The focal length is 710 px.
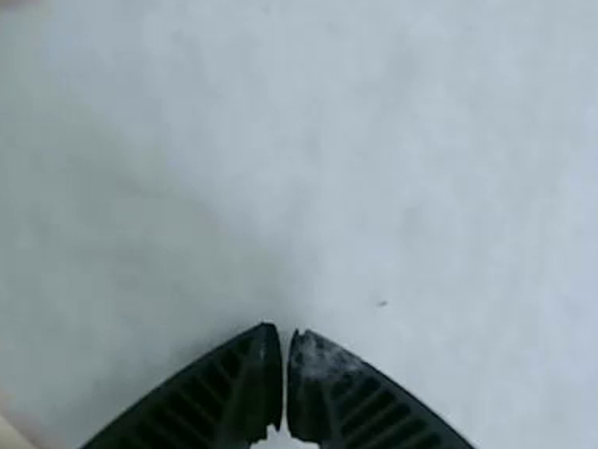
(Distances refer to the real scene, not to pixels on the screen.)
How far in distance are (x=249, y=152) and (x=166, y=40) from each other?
0.024 m

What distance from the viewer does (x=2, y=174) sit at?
12.8 cm

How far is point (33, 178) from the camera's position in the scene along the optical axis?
0.422 ft

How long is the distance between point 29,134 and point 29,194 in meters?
0.010

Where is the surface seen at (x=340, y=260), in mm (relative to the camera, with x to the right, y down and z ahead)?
(8, 7, 139)

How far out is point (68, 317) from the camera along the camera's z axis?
0.133 m

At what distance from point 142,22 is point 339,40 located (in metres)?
0.035

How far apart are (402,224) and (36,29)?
7.4cm

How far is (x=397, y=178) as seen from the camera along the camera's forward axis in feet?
0.455

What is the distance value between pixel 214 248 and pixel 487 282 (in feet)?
0.184

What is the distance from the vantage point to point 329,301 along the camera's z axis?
140 millimetres

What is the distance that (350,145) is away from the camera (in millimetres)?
137

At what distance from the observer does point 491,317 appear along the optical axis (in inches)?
5.76

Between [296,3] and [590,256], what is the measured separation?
0.259 feet

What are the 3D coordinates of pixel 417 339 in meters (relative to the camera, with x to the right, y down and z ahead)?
(0.025, 0.024, 0.144)

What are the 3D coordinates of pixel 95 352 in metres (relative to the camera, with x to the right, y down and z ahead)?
(-0.038, 0.024, 0.134)

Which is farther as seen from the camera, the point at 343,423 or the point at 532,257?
the point at 532,257

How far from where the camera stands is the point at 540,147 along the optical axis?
14.2 centimetres

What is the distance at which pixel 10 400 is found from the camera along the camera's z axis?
13.3cm
